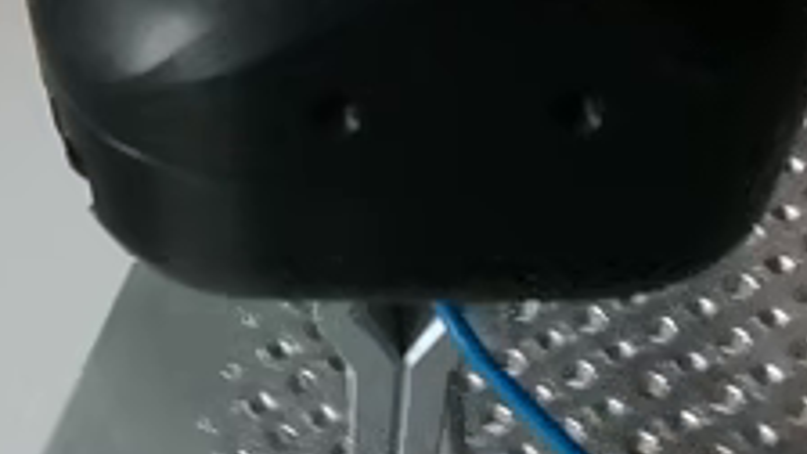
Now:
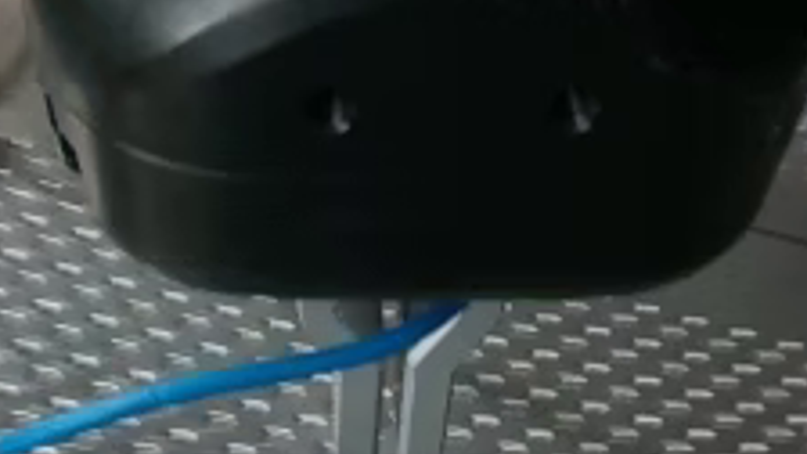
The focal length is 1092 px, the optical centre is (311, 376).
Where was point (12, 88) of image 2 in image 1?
out of view
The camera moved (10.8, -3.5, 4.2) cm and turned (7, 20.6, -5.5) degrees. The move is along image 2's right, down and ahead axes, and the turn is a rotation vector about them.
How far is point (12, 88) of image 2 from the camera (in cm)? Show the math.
Match in image 1: out of view, so can't triangulate
Depth by eye: about 45.5 cm
